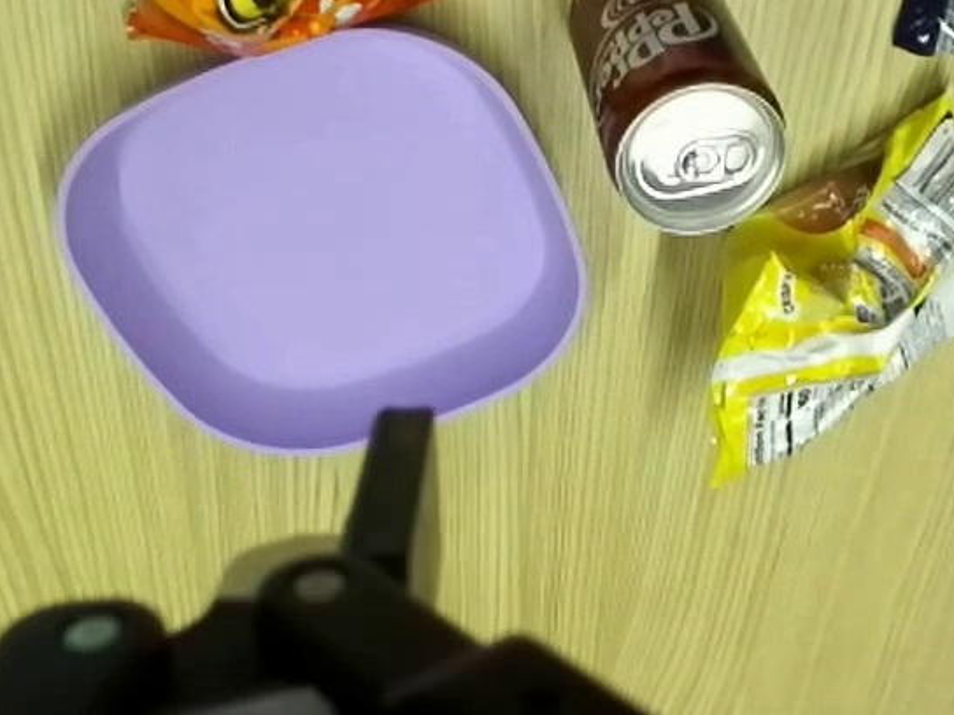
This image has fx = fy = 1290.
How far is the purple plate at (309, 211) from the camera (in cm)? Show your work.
Physical size ~ 18.4 cm
Opposite edges: (108, 325), (544, 162)
Size in the image = sqrt((544 - 108)**2 + (325 - 162)**2) = 465 px
Depth = focal length * physical size / size in the image = 1290 * 18.4 / 465 = 51.0 cm
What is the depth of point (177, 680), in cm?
11.1
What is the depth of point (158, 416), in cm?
57.6
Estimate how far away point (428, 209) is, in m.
0.515
